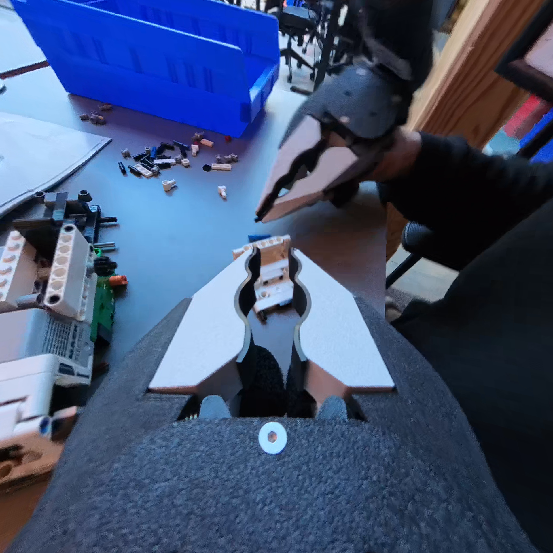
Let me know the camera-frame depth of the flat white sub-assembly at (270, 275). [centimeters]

21.2 centimeters

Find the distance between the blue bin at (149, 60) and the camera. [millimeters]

285 millimeters

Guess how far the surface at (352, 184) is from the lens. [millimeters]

229 millimeters

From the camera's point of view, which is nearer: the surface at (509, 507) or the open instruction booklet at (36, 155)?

the surface at (509, 507)

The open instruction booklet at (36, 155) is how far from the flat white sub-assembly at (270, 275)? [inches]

11.6 inches

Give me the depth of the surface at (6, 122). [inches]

11.1 inches

